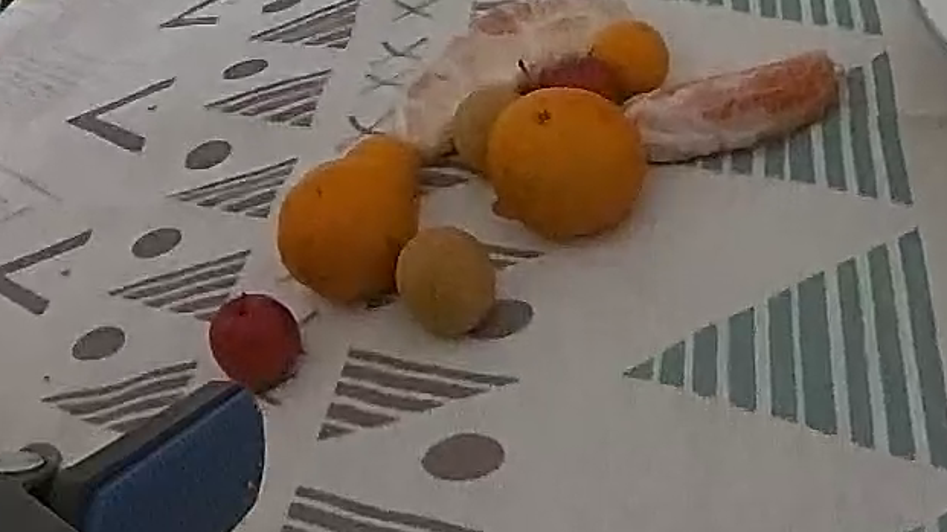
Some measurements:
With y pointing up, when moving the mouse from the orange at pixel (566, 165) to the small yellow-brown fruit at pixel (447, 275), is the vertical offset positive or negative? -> Negative.
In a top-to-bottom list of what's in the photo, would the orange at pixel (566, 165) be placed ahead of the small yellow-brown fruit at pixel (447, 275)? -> Yes.
